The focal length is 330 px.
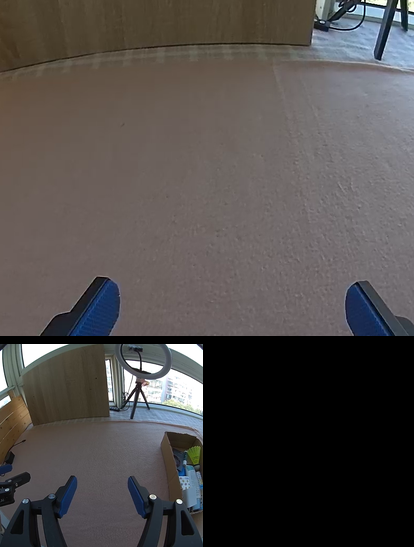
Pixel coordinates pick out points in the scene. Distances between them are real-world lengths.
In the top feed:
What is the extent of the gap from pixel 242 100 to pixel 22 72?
0.359 metres

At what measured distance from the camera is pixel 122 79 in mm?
415

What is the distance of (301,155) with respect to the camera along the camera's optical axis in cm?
32.0

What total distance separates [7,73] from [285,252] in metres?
0.507

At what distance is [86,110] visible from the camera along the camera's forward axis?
0.376 meters

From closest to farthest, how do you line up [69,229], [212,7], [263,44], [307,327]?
[307,327], [69,229], [212,7], [263,44]

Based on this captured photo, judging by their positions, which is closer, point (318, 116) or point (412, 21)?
point (318, 116)

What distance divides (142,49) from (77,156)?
21.9cm

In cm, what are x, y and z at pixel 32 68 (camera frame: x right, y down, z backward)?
(-28.6, -16.5, -46.0)

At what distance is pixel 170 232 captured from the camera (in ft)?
0.884

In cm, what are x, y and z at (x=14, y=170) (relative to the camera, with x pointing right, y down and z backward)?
(-21.8, -0.1, -32.1)

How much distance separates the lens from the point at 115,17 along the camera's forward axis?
16.91 inches

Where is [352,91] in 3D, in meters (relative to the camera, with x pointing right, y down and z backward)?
(0.188, -0.103, -0.388)

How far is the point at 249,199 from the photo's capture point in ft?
0.946

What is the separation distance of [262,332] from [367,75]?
0.375m

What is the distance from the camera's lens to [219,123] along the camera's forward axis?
1.154ft

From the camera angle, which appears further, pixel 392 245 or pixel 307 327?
pixel 392 245

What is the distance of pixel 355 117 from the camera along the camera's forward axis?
1.166 ft

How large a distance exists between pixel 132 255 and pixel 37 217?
0.355ft

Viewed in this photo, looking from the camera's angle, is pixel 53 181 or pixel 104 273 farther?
pixel 53 181

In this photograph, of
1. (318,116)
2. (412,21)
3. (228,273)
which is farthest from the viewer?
(412,21)

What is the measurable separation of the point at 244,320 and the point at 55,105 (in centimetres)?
34.2

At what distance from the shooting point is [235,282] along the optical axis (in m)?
0.239
